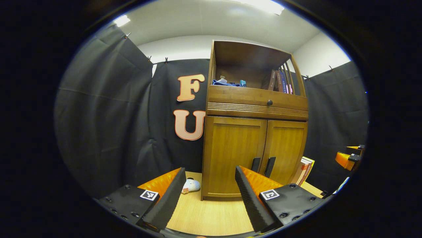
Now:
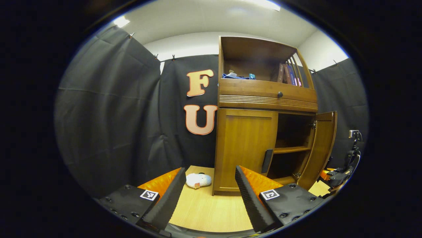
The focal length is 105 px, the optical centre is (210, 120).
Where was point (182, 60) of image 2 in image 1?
[174, 63]
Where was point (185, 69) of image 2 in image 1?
[176, 72]
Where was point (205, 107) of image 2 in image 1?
[194, 113]
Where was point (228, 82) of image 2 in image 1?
[217, 89]
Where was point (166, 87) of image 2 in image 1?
[157, 91]
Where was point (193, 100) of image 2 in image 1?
[182, 105]
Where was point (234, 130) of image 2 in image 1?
[222, 138]
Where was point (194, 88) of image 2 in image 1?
[184, 93]
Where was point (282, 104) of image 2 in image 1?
[271, 112]
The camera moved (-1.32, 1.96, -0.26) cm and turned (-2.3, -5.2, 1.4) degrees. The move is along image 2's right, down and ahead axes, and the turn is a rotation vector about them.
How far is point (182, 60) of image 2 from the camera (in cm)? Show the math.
In image 1: (174, 63)
Lens distortion: too large to triangulate
Depth ≈ 108.1 cm
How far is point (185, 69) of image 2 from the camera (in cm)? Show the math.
In image 1: (176, 72)
Lens distortion: too large to triangulate
Depth ≈ 106.1 cm
